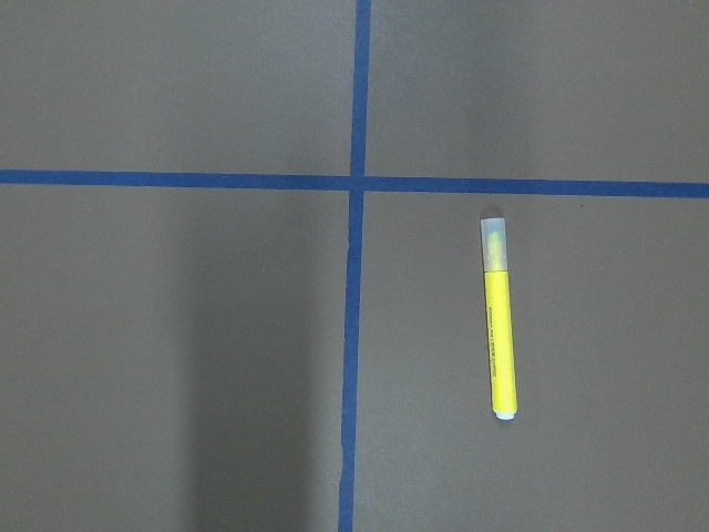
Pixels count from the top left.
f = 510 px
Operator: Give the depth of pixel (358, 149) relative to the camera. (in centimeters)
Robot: 35.6
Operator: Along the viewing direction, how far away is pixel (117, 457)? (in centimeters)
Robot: 36.4
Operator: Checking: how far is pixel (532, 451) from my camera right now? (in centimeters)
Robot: 35.0
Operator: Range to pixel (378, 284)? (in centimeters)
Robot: 35.5
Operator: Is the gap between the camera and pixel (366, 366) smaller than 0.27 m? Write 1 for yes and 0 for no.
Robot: 0
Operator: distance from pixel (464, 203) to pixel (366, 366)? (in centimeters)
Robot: 13.2
